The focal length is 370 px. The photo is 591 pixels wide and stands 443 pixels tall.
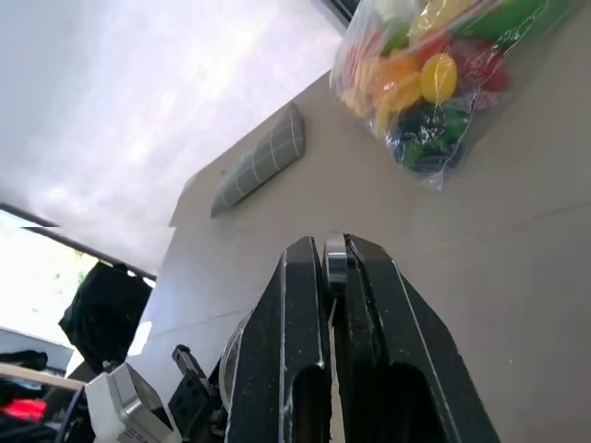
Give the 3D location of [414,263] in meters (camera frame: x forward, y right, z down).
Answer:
(0.291, 0.098, 0.034)

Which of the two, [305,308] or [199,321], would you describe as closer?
[305,308]

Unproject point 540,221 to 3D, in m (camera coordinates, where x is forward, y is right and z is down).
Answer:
(0.235, 0.162, 0.001)

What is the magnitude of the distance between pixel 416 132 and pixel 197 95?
0.798 m

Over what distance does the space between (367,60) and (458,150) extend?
137 mm

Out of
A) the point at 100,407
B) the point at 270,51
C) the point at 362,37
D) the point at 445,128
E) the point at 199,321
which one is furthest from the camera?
the point at 270,51

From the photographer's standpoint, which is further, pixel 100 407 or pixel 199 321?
pixel 199 321

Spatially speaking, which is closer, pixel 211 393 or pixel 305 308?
pixel 305 308

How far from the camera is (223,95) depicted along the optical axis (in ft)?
3.140

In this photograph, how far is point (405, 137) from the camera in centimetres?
31.5

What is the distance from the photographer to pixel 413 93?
308 mm

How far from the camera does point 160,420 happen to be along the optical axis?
0.218 meters

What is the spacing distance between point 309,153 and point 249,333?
0.453m

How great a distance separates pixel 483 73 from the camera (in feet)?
0.931

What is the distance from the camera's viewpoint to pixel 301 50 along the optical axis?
827 millimetres

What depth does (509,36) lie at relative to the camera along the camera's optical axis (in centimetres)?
28.3

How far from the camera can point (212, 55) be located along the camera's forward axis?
0.873 metres

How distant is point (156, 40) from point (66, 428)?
861 millimetres

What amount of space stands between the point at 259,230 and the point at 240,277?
70mm

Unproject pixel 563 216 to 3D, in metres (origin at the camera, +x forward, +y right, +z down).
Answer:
(0.226, 0.170, -0.002)

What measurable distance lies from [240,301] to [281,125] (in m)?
0.269

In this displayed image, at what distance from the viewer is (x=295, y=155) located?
527mm

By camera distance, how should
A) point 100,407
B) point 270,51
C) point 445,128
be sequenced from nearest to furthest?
1. point 100,407
2. point 445,128
3. point 270,51
